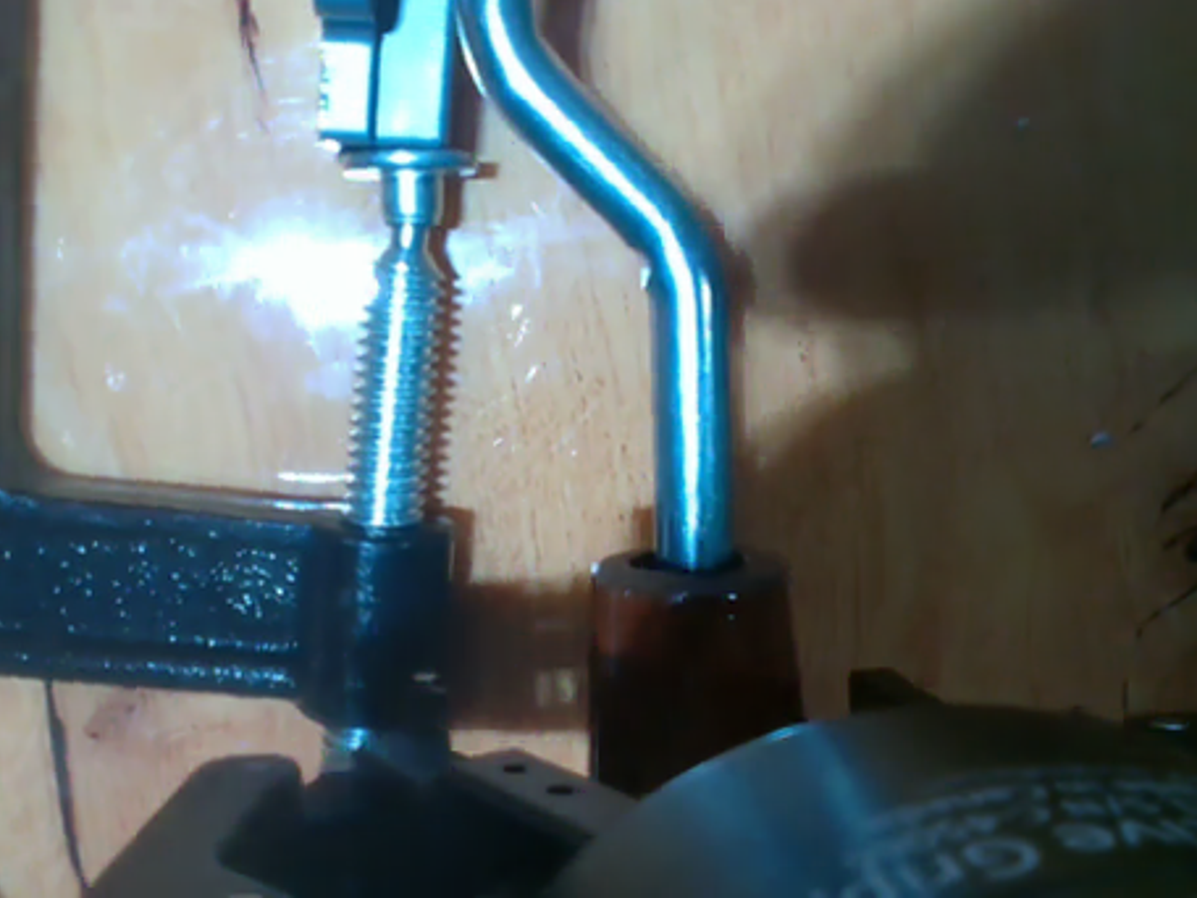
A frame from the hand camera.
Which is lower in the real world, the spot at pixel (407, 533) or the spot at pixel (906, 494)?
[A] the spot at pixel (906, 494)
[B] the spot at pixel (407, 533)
A
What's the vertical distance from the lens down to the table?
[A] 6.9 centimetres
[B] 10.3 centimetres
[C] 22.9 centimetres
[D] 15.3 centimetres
C
